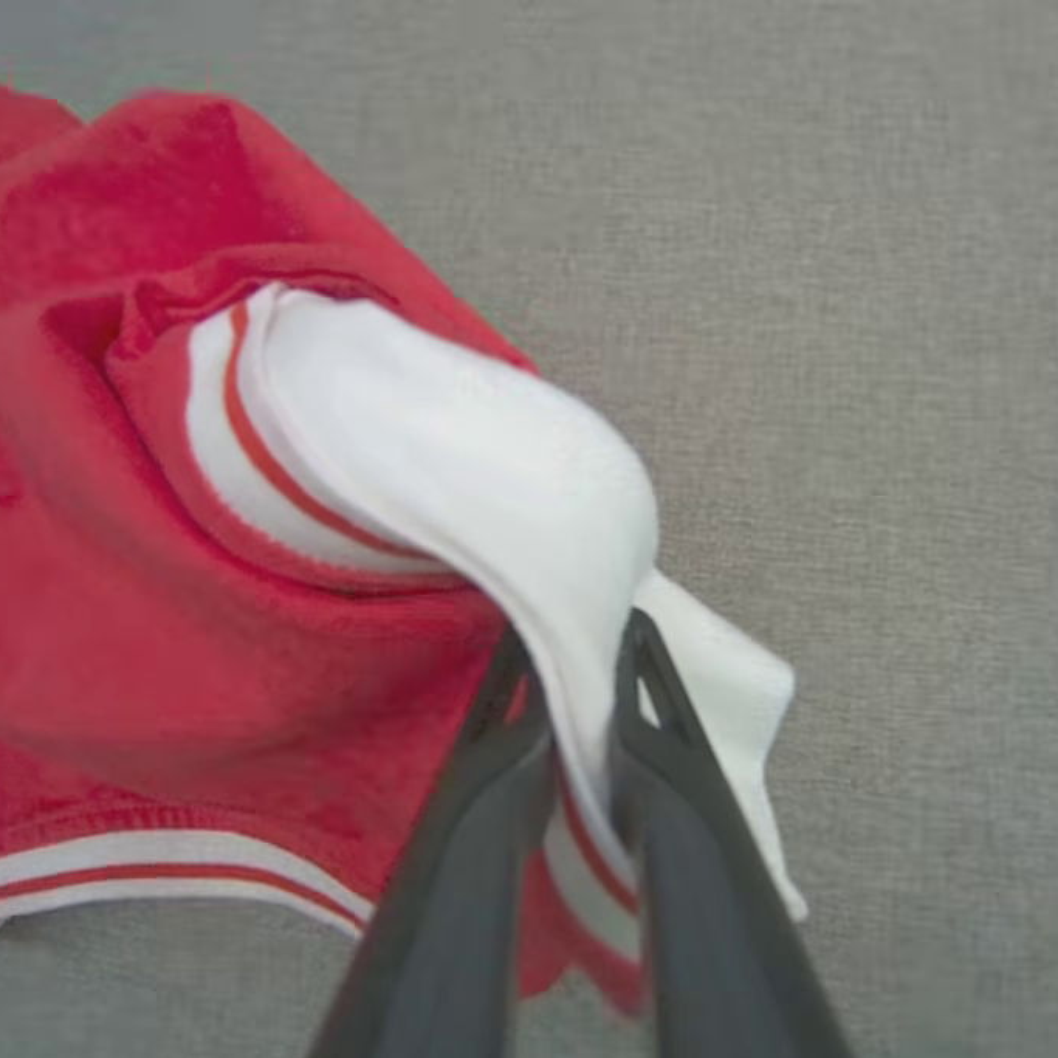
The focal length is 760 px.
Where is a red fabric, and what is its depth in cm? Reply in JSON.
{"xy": [109, 671], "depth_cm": 14.2}
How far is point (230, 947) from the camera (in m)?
0.19
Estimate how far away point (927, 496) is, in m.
0.19
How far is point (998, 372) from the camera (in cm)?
20.1
